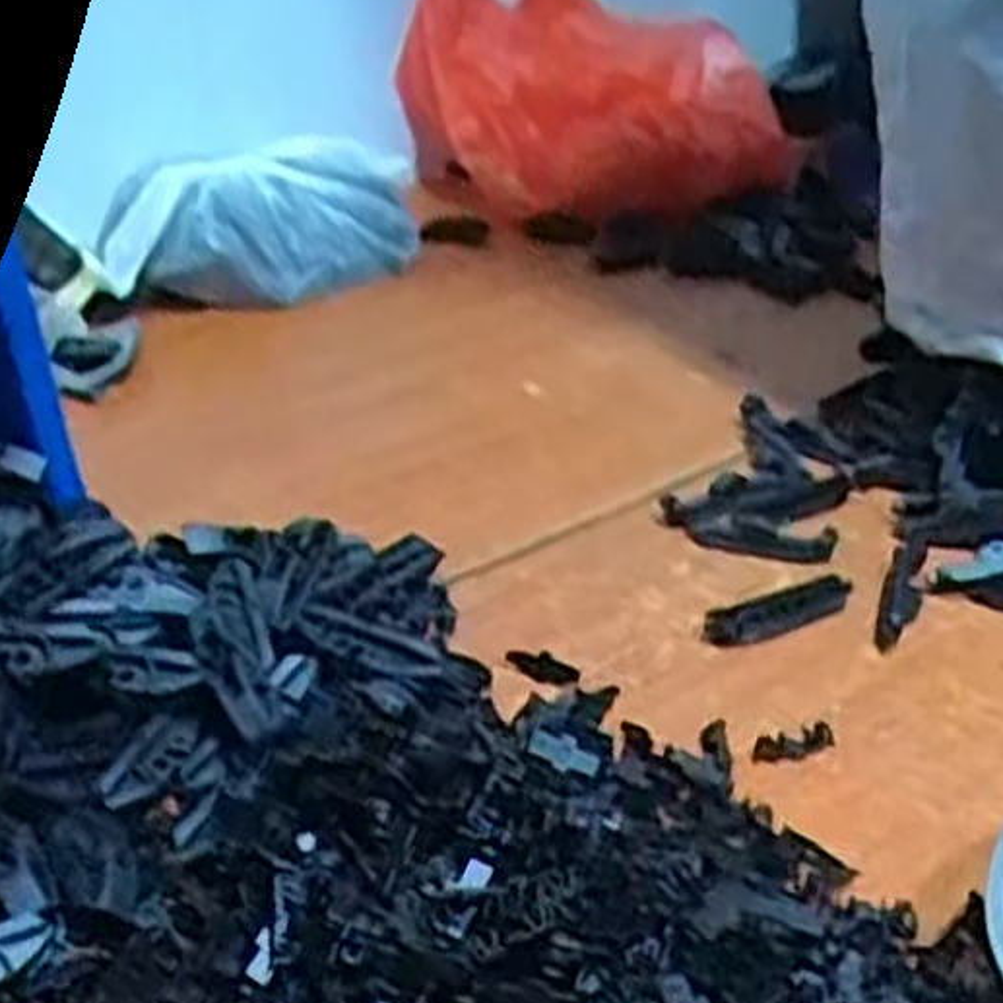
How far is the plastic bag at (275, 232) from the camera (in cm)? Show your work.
Edges: (92, 264), (410, 206)
Physical size ≈ 22.0 cm
Size in pixels = sqrt((410 - 92)^2 + (264 - 206)^2) = 323 px
Focal length ≈ 1540 px
Depth = focal length * physical size / size in pixels = 1540 * 22.0 / 323 = 104.9 cm
